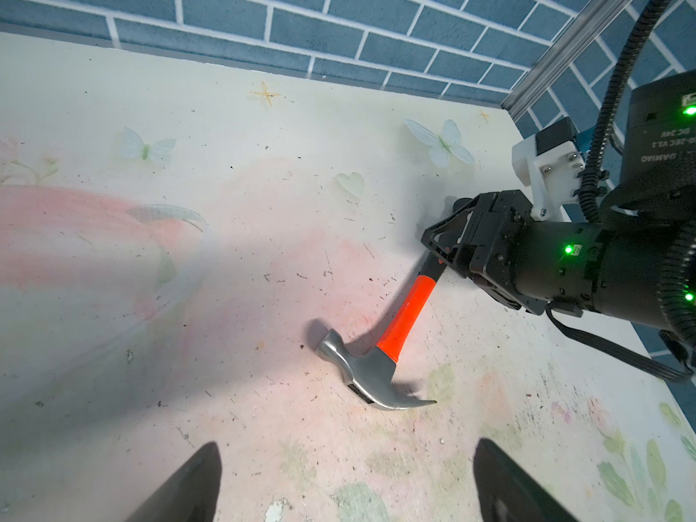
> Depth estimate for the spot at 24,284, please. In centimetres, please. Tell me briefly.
Approximately 18.3 centimeters.
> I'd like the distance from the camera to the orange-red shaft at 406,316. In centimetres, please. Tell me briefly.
Looks like 26.5 centimeters.
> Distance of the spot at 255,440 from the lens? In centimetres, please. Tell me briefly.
Depth: 19.3 centimeters.
